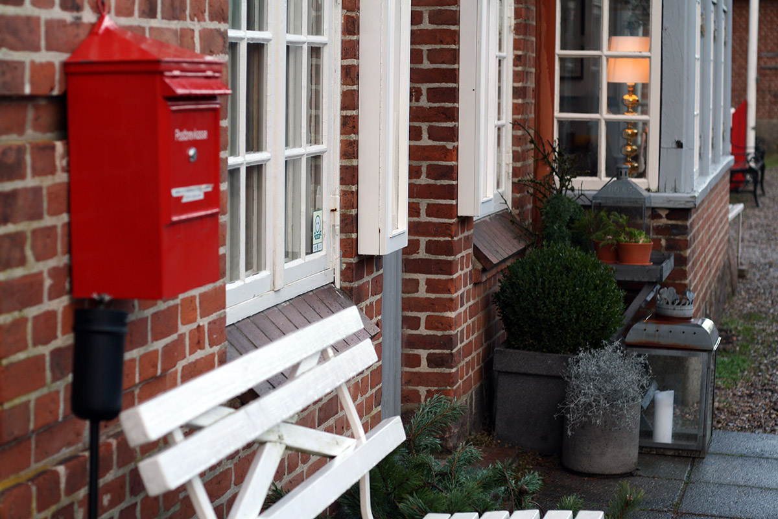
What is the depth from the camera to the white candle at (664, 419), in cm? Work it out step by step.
Edges: (664, 390), (661, 443)
True span across the view ≈ 29.0 cm
Span in the image = √((664 - 661)² + (443 - 390)²) = 53 px
Focal length ≈ 1010 px
Depth = focal length × true span / span in the image = 1010 × 29.0 / 53 = 552.6 cm
